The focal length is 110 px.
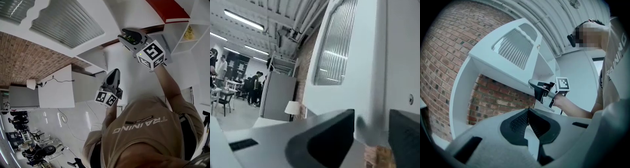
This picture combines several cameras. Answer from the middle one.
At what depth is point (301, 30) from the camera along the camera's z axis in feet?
8.05

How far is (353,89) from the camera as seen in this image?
12.9 centimetres

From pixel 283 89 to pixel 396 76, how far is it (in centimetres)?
236.3

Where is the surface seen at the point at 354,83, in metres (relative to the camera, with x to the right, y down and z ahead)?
(0.044, 0.000, 0.128)

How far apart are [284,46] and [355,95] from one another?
4.37 metres

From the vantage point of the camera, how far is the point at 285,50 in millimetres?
4515

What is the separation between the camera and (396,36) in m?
0.11

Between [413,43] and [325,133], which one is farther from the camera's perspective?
[413,43]

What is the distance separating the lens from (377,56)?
4.26 inches

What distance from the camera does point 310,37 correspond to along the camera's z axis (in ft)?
8.61

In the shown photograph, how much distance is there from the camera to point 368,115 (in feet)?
0.36

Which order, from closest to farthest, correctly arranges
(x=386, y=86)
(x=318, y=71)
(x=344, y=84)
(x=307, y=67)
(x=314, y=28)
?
(x=386, y=86) < (x=344, y=84) < (x=318, y=71) < (x=307, y=67) < (x=314, y=28)

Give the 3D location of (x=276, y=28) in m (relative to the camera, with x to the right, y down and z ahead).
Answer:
(-1.312, -1.656, 3.591)

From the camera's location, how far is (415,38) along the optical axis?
130mm

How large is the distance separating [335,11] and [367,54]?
0.930 ft

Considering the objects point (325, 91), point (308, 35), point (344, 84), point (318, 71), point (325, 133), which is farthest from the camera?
point (308, 35)

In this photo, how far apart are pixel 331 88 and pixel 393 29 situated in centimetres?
12.1

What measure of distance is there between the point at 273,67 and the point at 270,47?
2.73 metres

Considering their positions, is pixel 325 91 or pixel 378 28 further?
pixel 325 91

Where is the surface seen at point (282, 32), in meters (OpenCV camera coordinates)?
(-1.029, -1.452, 3.378)

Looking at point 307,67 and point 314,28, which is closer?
point 307,67

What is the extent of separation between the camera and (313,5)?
61.29 inches

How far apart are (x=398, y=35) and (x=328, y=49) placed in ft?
0.60
